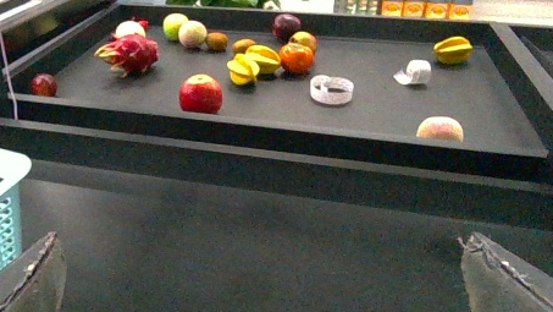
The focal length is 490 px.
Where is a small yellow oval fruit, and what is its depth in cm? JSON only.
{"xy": [453, 50], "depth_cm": 127.6}
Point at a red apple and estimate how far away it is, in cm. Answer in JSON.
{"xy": [202, 93], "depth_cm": 101.0}
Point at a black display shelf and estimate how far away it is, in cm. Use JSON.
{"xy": [371, 111], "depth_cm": 105.7}
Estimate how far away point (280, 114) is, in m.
1.05
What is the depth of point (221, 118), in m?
0.91
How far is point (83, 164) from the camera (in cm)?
88.8
